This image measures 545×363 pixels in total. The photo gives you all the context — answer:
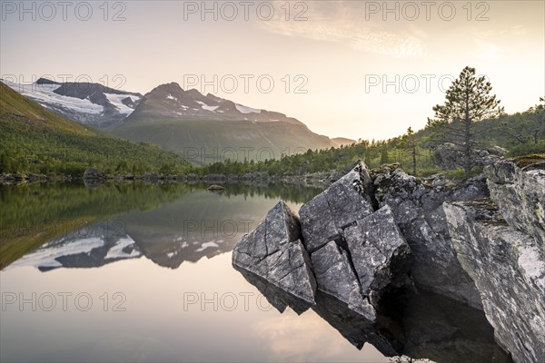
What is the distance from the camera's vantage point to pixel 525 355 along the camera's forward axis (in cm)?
1321

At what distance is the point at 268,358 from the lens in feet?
47.9

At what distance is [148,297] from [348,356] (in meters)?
12.3

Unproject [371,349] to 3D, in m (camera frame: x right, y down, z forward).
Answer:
(4.25, 7.26, 15.50)

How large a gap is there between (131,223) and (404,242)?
38.6m

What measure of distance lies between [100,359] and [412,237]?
59.7ft

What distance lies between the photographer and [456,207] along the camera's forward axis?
16.7 meters

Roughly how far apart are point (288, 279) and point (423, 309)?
306 inches

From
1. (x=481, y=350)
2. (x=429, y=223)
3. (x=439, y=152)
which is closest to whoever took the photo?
(x=481, y=350)

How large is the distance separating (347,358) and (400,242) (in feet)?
26.9

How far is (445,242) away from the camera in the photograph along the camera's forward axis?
21234mm

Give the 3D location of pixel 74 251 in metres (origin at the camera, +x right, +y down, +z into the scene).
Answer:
(-17.54, 6.22, 31.78)

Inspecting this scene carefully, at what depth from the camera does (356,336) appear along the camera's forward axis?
16.7 meters

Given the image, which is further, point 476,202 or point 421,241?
point 421,241

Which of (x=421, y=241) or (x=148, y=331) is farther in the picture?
(x=421, y=241)

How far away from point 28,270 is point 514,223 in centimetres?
2916

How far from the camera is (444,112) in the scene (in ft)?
128

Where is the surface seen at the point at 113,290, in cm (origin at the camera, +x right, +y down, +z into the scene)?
(-990, 679, 2233)

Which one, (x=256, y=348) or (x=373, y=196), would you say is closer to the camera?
(x=256, y=348)

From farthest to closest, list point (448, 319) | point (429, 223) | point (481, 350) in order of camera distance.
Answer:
1. point (429, 223)
2. point (448, 319)
3. point (481, 350)

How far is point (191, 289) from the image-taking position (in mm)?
23266

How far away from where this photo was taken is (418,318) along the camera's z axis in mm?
18484

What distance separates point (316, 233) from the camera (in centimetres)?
2498
